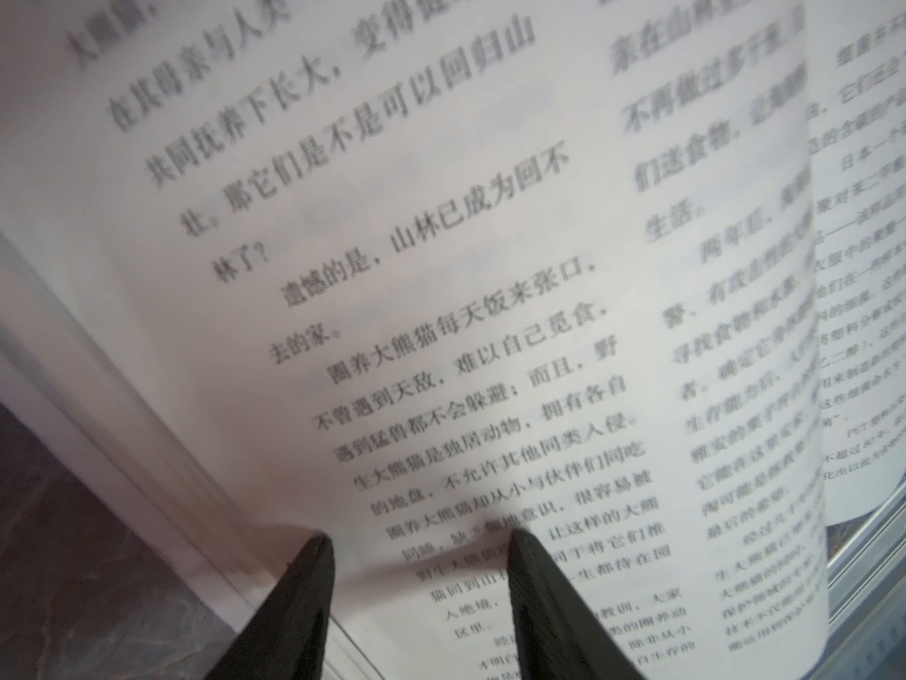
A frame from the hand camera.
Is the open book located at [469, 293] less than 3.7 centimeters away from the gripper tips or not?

No.

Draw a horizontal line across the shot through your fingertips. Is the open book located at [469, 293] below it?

No.

